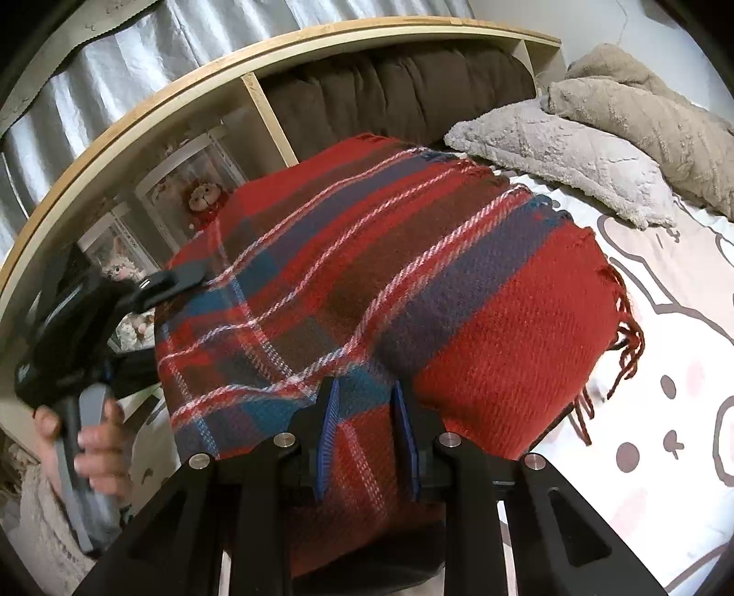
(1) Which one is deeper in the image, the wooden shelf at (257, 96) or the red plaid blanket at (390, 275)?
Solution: The wooden shelf is the more distant one.
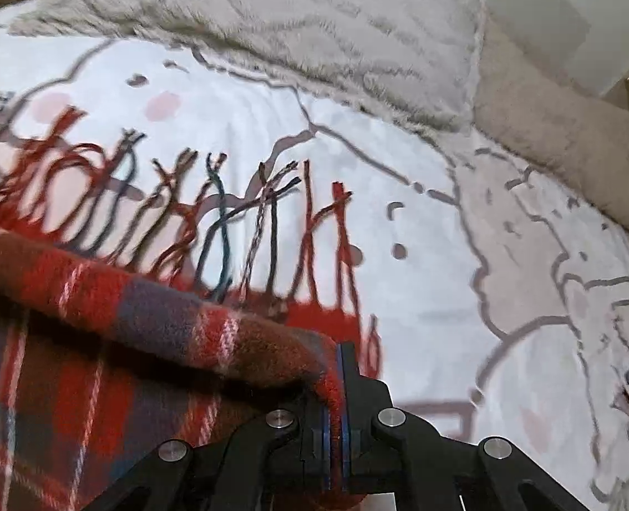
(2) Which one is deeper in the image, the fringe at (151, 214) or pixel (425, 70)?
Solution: Pixel (425, 70) is the more distant one.
